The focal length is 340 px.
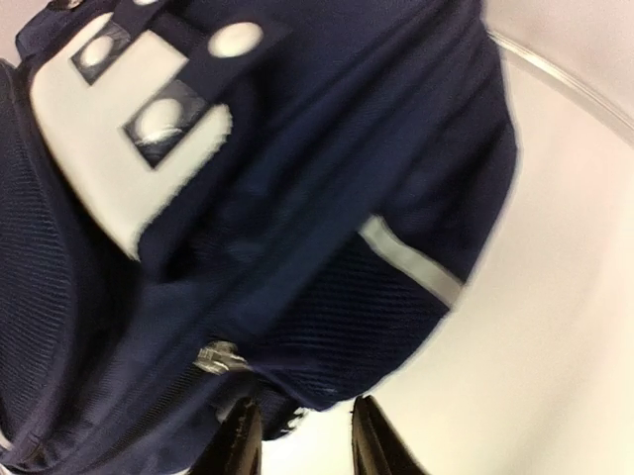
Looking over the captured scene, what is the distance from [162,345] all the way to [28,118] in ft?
0.388

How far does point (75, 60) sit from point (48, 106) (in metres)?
0.024

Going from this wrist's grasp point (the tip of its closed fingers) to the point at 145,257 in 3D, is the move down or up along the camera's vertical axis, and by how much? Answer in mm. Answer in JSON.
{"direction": "up", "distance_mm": 45}

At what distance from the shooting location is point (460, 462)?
19.0 cm

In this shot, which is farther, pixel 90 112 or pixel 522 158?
pixel 522 158

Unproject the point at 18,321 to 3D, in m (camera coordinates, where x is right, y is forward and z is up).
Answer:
(-0.113, 0.096, -0.032)

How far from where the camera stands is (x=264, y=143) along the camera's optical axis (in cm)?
10.1

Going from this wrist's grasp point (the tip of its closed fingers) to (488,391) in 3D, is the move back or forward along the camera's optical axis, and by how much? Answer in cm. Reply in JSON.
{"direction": "forward", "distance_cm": 10.3}

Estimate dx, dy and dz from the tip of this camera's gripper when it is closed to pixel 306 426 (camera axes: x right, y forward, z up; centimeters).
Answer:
(-0.5, 12.4, -8.2)

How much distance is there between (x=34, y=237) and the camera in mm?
100

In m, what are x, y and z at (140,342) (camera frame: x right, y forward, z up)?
(-0.057, 0.101, -0.035)

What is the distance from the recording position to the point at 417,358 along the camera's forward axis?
0.698ft

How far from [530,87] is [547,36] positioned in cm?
6.2

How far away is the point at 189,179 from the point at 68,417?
0.359 ft

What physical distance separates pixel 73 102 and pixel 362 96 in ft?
0.370

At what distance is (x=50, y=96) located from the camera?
0.110 m

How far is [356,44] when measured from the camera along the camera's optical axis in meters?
0.101

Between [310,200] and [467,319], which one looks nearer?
[310,200]

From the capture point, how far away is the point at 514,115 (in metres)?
0.227

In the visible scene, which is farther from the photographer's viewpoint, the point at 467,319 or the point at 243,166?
the point at 467,319

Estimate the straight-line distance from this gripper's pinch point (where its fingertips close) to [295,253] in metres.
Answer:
0.049

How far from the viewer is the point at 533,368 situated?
0.192 metres

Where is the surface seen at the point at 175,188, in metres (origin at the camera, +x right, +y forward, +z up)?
(-0.039, 0.094, 0.015)

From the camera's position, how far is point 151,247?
3.67 inches

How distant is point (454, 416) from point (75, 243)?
0.782ft
